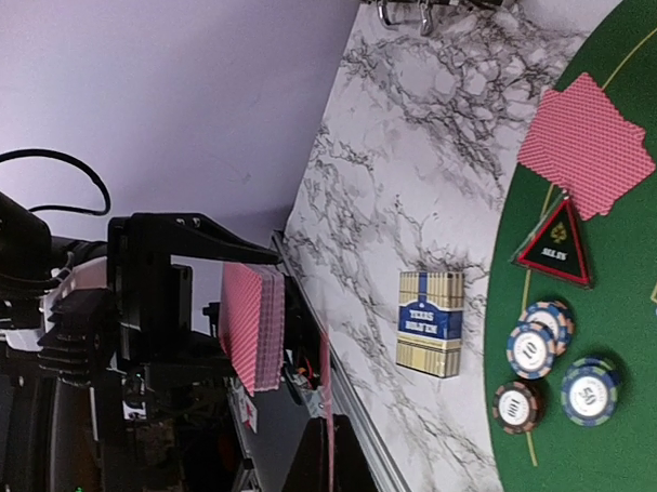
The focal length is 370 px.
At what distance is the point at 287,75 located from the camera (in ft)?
1.82

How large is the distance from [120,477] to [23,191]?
133.04 inches

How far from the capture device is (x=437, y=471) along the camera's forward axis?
0.981 feet

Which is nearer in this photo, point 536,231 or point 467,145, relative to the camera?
point 536,231

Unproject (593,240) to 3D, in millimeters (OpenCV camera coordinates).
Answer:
(172, -3, 200)

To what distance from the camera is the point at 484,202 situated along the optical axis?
0.951 feet

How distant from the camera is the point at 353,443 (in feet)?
0.25

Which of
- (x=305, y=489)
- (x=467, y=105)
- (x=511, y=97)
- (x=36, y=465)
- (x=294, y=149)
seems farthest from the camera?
(x=36, y=465)

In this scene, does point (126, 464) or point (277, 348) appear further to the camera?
point (126, 464)

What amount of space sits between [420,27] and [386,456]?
46.9cm

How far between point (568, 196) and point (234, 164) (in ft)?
1.73

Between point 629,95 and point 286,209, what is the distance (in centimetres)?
60.2

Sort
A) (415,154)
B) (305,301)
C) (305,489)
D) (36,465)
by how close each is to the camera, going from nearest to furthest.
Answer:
(305,489)
(415,154)
(305,301)
(36,465)

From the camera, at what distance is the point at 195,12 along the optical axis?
0.45 m

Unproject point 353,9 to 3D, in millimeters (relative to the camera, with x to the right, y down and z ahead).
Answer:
(41, -379, 515)

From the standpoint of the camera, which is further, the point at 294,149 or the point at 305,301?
the point at 294,149

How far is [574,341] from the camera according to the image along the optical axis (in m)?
0.21

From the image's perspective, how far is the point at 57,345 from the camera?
0.392ft

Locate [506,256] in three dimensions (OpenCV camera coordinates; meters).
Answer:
(0.136, 0.008, 0.265)

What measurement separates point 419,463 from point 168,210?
0.55 meters

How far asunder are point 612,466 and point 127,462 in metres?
3.79

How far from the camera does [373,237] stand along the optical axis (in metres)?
0.43

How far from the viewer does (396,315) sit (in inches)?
15.01
